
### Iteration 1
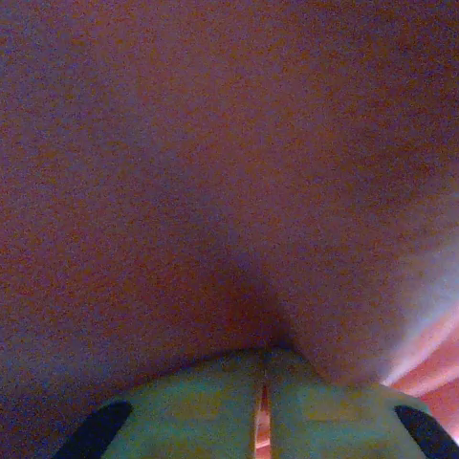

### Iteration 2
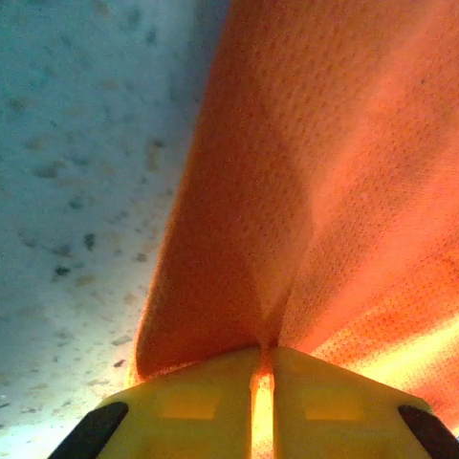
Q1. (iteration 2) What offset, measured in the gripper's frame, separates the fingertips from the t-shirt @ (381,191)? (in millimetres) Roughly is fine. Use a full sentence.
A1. In the tool frame, the t-shirt @ (381,191) is offset from the fingertips by 23mm to the right, 46mm up and 2mm forward.

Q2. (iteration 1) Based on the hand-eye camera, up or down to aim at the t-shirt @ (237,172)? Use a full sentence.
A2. Aiming the end effector at the t-shirt @ (237,172) requires, in the camera image, a move up.

